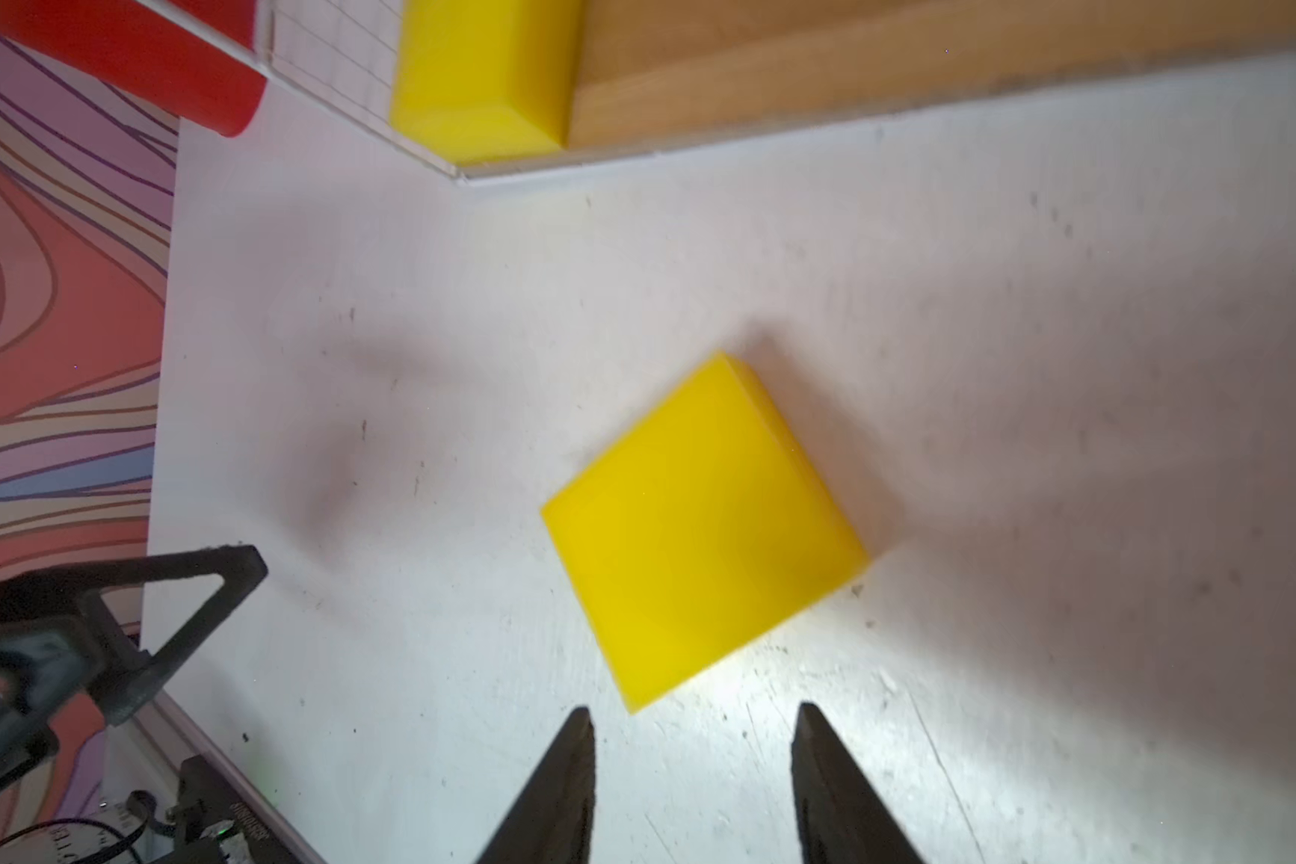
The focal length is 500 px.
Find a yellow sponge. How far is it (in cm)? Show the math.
Location: (701, 531)
Opposite edges: (624, 435), (753, 638)
Size in the image = sqrt((753 - 624)^2 + (638 - 435)^2) = 241 px
True size: about 6.8 cm
Distance from the camera = focal length * true size / size in the image = 500 * 6.8 / 241 = 14.1 cm
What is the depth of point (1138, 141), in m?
0.120
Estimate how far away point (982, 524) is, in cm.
13.4
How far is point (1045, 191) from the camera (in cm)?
12.9
